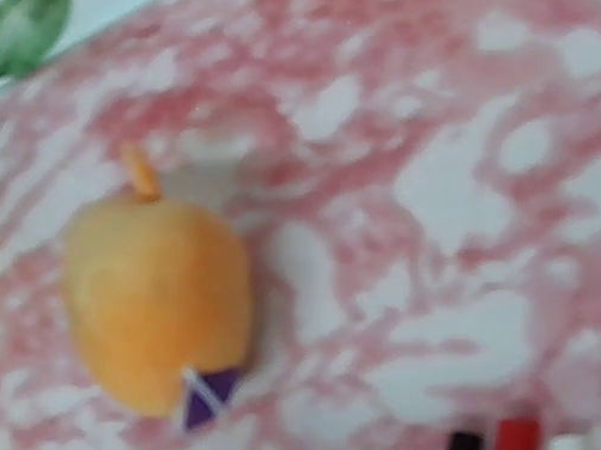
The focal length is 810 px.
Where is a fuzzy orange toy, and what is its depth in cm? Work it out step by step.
Location: (157, 274)
Edge pixels: (92, 373), (222, 220)
Span in the image = √((222 - 92)² + (373 - 220)²) = 201 px
Real span ≈ 10.2 cm
Depth = focal length · real span / span in the image = 810 · 10.2 / 201 = 41.1 cm
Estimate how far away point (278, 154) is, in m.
0.479
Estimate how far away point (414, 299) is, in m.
0.380
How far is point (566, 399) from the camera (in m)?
0.309
